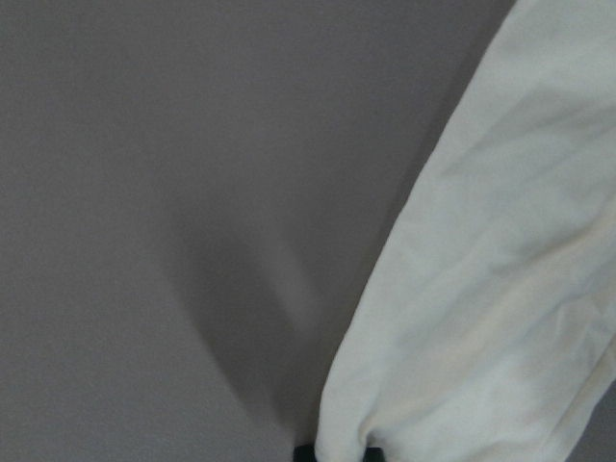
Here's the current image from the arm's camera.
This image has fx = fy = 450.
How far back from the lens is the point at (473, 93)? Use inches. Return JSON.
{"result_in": 6.0}
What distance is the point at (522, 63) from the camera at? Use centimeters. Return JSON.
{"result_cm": 15.3}
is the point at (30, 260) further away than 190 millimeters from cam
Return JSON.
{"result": false}
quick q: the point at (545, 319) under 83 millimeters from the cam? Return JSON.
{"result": false}
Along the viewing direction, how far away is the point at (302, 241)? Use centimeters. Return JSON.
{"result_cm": 14.6}
